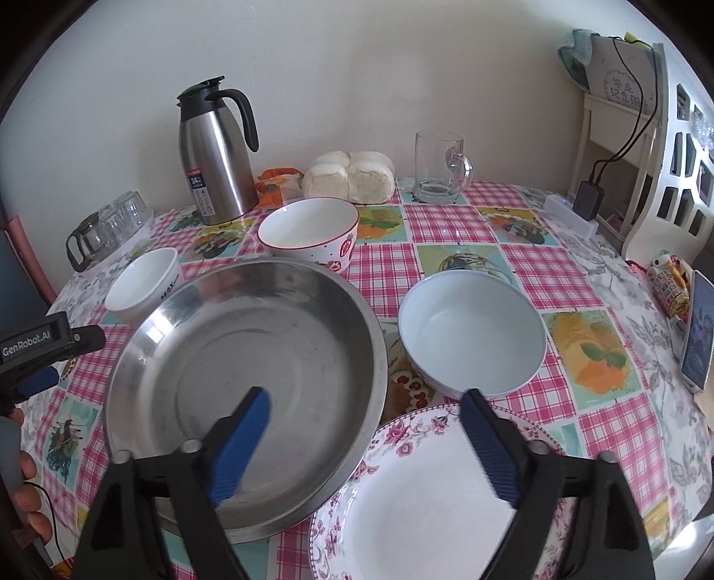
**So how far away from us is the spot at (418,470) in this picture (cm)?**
Around 16.3 centimetres.

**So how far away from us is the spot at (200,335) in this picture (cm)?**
Around 22.5 centimetres.

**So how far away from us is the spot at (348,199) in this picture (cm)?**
Around 41.8 centimetres.

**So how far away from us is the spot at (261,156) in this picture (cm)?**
Around 50.0 centimetres.

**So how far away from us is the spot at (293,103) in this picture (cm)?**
Around 42.1 centimetres.

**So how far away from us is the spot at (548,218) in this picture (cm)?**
Around 39.5 centimetres.

